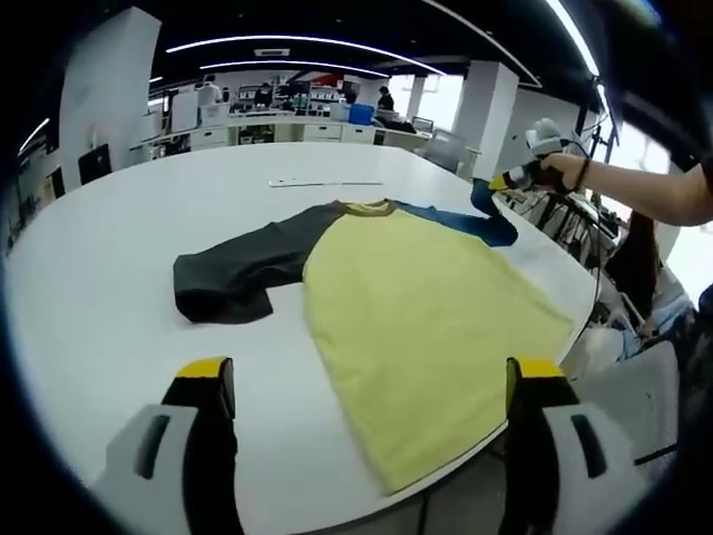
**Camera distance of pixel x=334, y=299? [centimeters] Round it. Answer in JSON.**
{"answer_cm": 26}

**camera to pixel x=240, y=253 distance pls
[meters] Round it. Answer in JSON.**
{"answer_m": 0.27}

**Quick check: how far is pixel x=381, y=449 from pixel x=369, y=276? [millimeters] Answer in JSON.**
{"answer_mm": 200}

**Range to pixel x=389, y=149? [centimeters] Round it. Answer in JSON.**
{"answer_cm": 108}

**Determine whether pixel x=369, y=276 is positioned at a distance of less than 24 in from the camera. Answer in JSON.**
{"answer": true}

